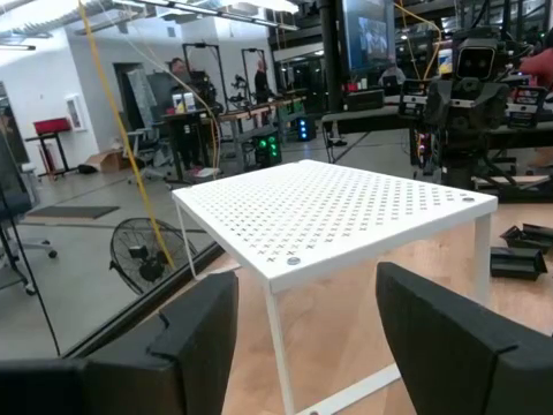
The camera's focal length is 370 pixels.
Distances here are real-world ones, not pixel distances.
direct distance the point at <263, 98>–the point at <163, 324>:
414.4 cm.
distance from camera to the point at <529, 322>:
36.1 cm.
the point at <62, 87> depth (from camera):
422.7 cm.
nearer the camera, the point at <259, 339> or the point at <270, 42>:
The point at <259, 339>.
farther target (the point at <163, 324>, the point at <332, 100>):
The point at <332, 100>.
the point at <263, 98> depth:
403.5 cm.
